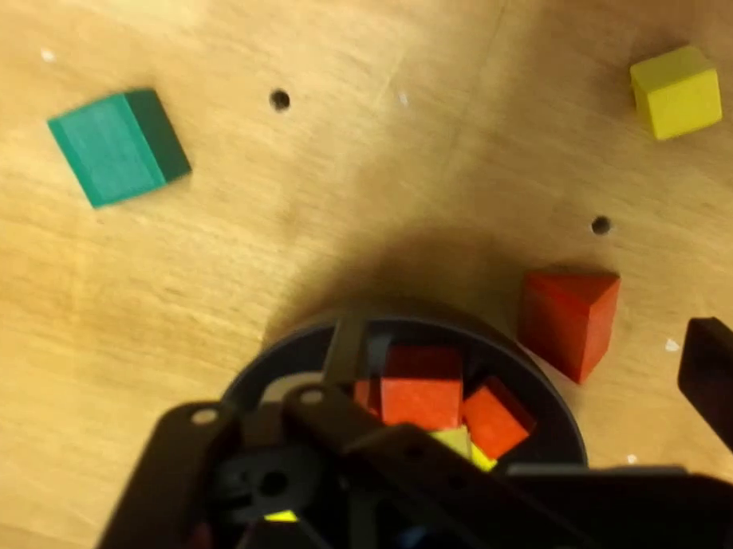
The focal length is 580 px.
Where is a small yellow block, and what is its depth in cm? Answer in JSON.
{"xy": [679, 93], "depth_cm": 23.6}
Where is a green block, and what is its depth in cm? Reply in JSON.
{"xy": [113, 150], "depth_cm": 24.6}
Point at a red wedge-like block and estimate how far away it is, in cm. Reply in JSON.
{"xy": [569, 323], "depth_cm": 26.0}
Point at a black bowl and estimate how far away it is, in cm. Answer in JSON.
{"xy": [566, 417], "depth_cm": 25.9}
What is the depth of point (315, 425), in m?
0.105
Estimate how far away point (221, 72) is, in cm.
25.9
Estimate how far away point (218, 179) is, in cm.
27.8
